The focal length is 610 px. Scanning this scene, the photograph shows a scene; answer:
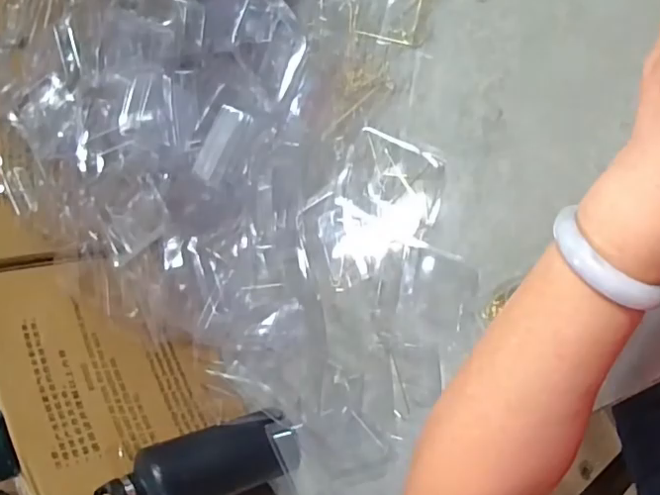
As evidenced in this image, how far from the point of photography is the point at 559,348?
250 mm

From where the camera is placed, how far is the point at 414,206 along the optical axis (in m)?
0.454

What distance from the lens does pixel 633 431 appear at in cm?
47.2

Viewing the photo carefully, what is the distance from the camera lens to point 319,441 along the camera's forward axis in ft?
1.892

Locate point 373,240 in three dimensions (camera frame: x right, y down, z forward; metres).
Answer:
(0.035, -0.005, 0.490)

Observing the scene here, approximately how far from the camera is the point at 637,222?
0.228 meters

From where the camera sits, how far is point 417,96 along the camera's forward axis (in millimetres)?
444

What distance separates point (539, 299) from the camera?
0.261 meters

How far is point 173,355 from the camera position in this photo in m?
0.671

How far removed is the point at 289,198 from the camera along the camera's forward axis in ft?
1.832
